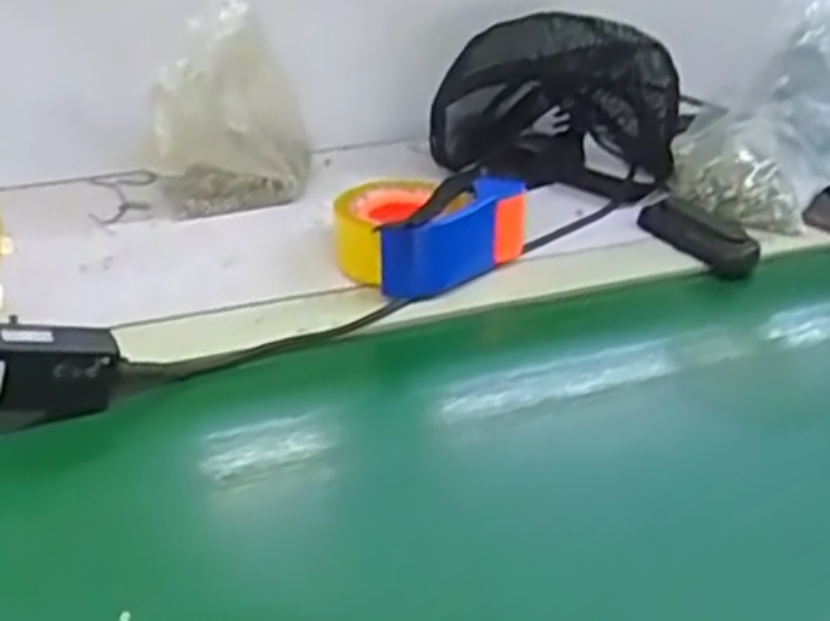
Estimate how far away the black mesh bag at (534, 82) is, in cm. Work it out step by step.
Edge pixels: (429, 118), (678, 118)
Real size: about 23.3 cm
Size in the image = 678 - 429 = 249 px
Focal length: about 990 px
Distance from the camera = focal length * real size / size in the image = 990 * 23.3 / 249 = 92.6 cm
